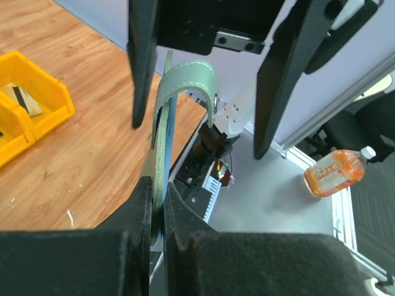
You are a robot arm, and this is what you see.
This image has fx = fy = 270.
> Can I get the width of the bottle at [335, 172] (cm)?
11.0
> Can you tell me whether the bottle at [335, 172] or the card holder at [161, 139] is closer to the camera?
card holder
